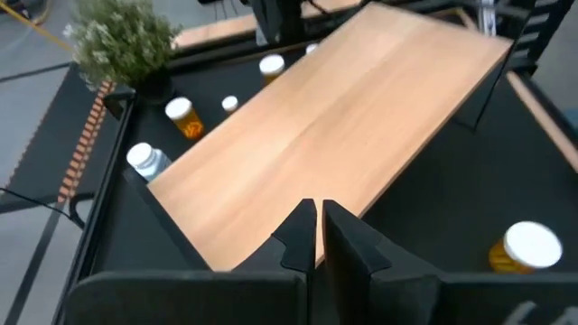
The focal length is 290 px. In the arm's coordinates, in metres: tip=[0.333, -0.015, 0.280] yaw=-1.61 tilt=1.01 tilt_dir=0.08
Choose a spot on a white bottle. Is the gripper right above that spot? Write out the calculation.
White bottle: pixel (147, 159)
Where the gripper would land: (341, 300)
Gap right in the picture ≈ -0.269 m
Gap up in the picture ≈ 0.221 m
Picture right, in the arm's axes = (cos(yaw), sin(yaw)) = (cos(-1.61), sin(-1.61)) = (-0.039, -0.999)
Picture up, in the arm's axes = (-sin(yaw), cos(yaw)) = (0.999, -0.039)
Move = gap right × picture right + gap up × picture up = -0.269 × (-0.039, -0.999) + 0.221 × (0.999, -0.039) = (0.231, 0.260) m
Goal = tip + move = (0.333, -0.015) + (0.231, 0.260) = (0.564, 0.245) m
Distance to move = √(0.231² + 0.260²) = 0.348 m
Lined up (within 0.02 m)? 0.348 ≥ 0.02, so no
